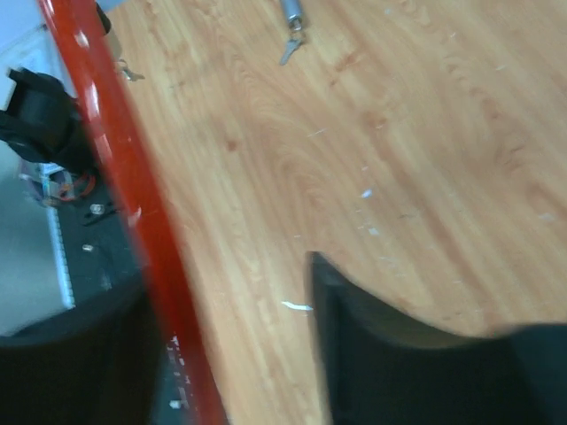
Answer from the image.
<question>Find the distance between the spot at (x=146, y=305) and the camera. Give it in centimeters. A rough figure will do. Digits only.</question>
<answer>9</answer>
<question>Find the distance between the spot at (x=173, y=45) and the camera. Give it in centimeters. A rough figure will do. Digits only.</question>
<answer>54</answer>
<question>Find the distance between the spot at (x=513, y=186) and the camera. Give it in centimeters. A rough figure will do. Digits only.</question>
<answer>37</answer>
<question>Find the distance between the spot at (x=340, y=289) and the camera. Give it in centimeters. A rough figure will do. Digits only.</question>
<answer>10</answer>
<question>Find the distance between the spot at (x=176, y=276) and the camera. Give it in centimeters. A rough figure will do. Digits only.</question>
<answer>10</answer>
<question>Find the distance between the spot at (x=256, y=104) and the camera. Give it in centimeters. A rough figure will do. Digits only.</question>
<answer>47</answer>
